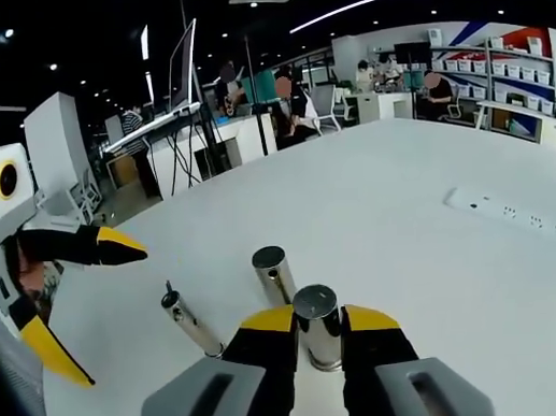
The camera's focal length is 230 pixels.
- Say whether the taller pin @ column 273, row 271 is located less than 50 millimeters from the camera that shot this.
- No.
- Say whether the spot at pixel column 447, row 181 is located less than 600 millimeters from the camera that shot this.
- Yes.
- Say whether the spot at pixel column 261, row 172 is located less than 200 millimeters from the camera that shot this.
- No.
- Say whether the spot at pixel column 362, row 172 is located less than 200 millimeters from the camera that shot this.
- No.
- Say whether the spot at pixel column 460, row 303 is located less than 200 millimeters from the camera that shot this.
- Yes.
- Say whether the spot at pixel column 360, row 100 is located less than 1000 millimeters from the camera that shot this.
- No.
